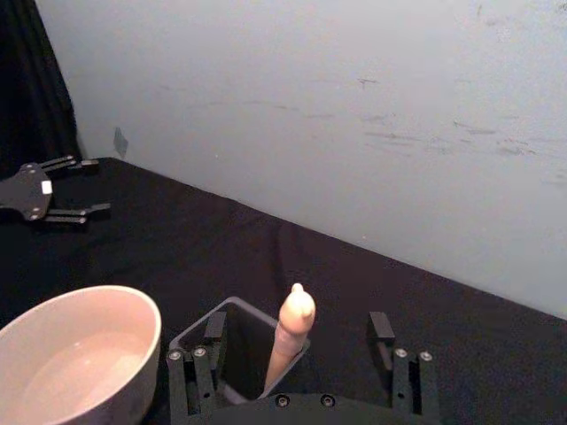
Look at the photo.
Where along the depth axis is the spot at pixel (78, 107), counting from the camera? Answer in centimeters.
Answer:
87.1 centimeters
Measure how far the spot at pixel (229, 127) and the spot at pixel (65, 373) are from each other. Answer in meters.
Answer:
0.398 meters
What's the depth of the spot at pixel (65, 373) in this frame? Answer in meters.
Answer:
0.300 meters
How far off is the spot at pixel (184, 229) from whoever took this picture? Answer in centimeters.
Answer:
53.8 centimeters
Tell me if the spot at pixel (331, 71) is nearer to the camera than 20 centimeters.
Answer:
no
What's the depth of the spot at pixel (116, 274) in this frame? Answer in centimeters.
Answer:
44.6 centimeters
